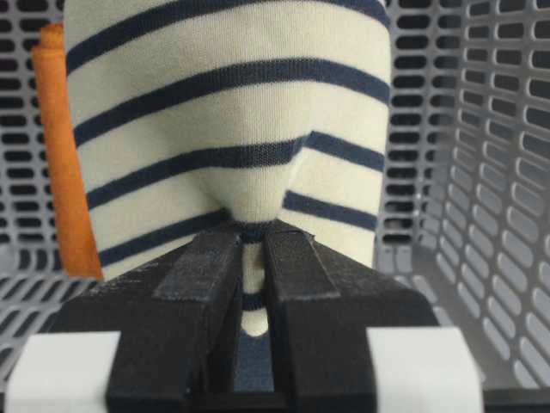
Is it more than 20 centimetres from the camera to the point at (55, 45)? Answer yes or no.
Yes

